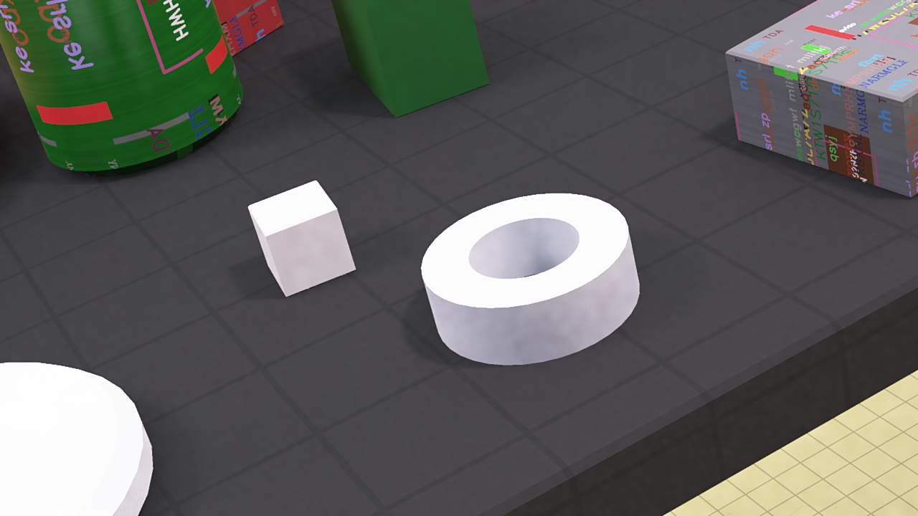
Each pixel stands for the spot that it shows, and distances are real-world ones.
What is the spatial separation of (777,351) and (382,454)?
10.5 cm

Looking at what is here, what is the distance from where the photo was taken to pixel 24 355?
47.4 centimetres

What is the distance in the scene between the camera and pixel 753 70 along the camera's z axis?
18.23 inches

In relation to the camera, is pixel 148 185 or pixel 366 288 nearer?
pixel 366 288

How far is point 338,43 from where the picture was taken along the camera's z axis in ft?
2.10

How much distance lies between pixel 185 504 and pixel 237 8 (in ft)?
1.03

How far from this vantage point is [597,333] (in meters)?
0.41

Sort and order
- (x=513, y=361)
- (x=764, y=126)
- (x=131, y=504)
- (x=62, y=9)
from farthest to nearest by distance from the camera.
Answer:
1. (x=62, y=9)
2. (x=764, y=126)
3. (x=513, y=361)
4. (x=131, y=504)

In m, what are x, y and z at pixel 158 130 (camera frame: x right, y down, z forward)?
(-0.112, -0.048, 0.562)

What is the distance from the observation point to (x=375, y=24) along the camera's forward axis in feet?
1.78

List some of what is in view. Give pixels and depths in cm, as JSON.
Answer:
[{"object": "cube", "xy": [302, 238], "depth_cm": 46.0}]

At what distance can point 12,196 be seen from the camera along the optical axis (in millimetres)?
582

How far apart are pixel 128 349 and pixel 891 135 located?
23.5 centimetres

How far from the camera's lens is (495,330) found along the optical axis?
1.323 feet

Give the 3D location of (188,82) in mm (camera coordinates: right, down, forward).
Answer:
(-101, -66, 563)

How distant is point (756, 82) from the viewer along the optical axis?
46.4 centimetres

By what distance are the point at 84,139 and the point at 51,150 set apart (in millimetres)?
24
